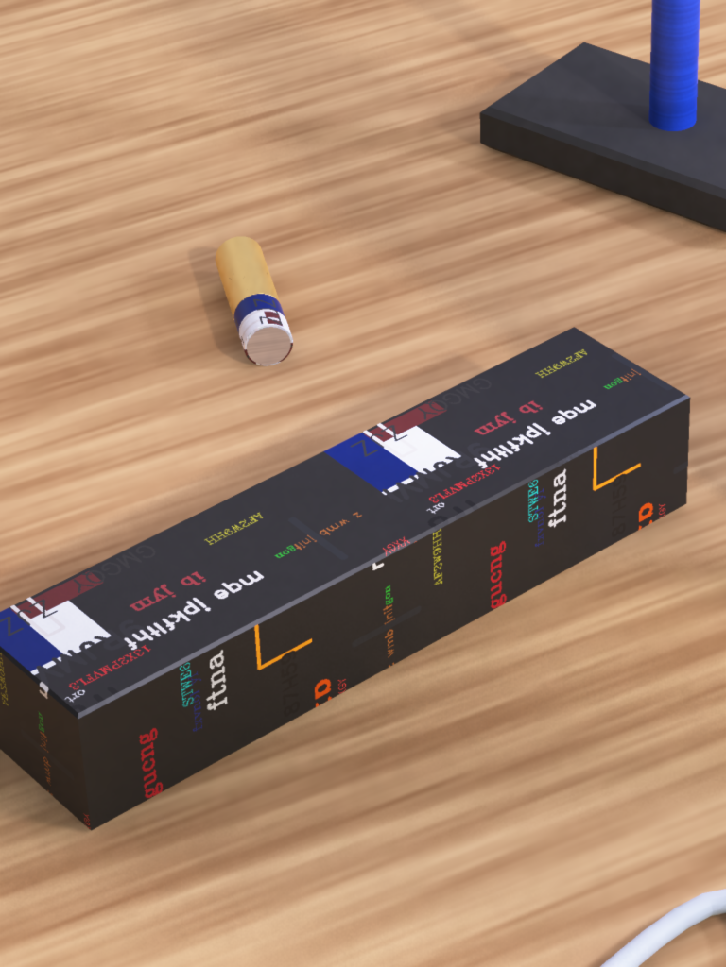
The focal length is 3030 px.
[INFO] the battery seen at (253,301) depth from viewpoint: 87.3 centimeters.
[INFO] the box seen at (333,571) to the battery seen at (253,301) straight line: 16.0 centimeters.
[INFO] farther from viewpoint the box seen at (333,571) vs pixel (51,198): Pixel (51,198).
